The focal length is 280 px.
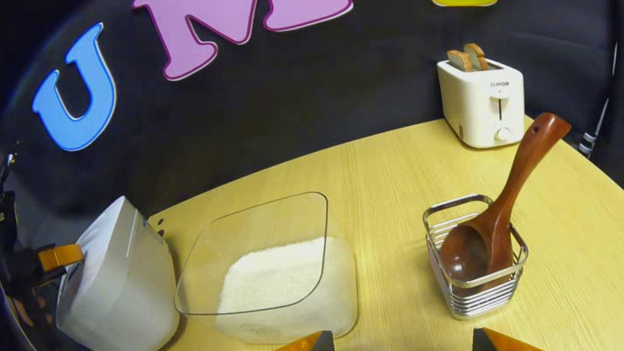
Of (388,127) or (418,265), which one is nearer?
(418,265)

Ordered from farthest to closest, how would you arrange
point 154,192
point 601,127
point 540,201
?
1. point 154,192
2. point 601,127
3. point 540,201

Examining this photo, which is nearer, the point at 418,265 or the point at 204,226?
the point at 418,265

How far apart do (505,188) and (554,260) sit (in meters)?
0.157

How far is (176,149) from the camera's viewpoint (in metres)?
0.609

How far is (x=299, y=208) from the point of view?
1.164 feet

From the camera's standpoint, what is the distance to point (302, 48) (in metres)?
0.473

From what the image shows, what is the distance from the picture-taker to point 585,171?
289 mm

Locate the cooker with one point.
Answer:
[116, 294]

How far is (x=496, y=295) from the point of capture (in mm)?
187

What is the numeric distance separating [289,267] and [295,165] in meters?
0.346

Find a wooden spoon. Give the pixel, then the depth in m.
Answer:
(505,199), 0.176 m

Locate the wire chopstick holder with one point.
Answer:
(483, 300)

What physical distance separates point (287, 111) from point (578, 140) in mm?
740

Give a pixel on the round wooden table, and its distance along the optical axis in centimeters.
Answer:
(615,281), 14.0 centimeters

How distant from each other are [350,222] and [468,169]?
0.227 meters

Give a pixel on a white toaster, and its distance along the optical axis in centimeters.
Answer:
(482,101), 38.7 centimeters

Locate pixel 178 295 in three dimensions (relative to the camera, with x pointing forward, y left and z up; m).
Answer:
(0.266, 0.164, -0.140)

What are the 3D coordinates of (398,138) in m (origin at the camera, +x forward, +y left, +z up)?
(0.597, -0.188, 0.097)

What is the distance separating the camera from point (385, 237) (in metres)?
0.367

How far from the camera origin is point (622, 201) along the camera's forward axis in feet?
0.683

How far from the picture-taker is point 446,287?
20.5cm
